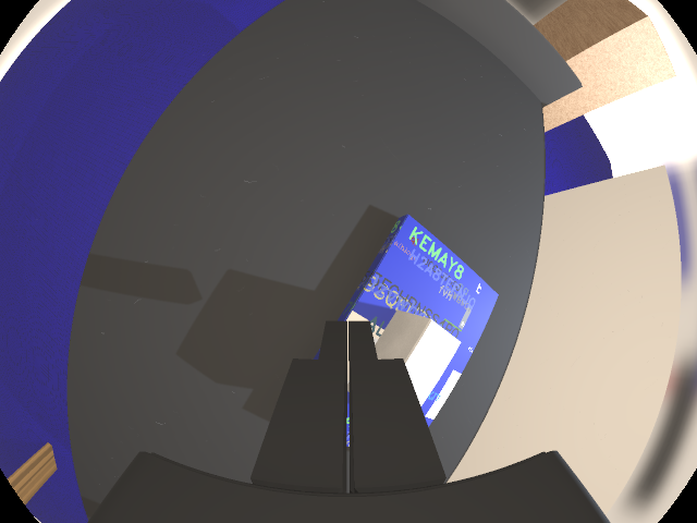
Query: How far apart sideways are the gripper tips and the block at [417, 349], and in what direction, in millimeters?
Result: That's 47 mm right.
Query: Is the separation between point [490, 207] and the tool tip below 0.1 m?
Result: no
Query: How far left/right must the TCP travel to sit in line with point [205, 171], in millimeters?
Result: Best guess: 123 mm left.
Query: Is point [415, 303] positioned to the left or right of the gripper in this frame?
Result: Right, judging by the image.
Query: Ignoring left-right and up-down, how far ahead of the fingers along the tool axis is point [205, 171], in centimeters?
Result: Close to 4.9 cm.
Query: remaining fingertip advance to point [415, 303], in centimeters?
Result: About 5.9 cm.
